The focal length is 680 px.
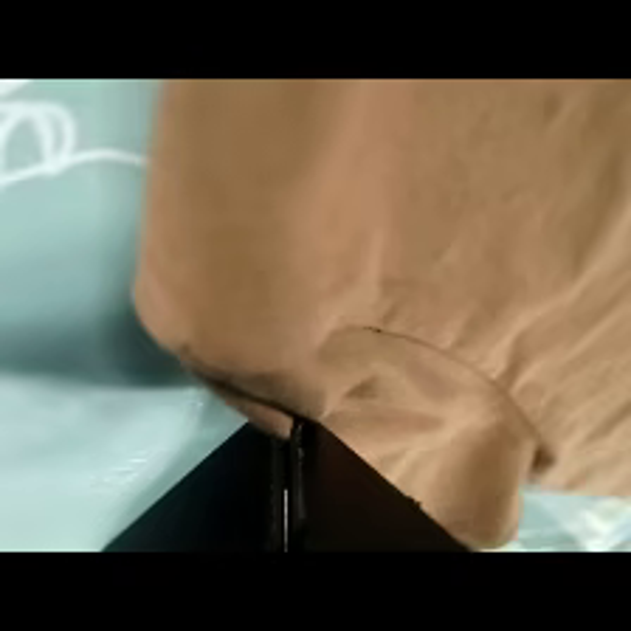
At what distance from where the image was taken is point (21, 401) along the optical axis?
13.9cm

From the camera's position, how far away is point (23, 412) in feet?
0.464

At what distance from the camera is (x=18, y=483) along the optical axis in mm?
153

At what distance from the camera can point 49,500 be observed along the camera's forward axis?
162 mm

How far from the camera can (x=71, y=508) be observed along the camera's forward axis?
0.168 metres

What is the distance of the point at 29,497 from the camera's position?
158 mm
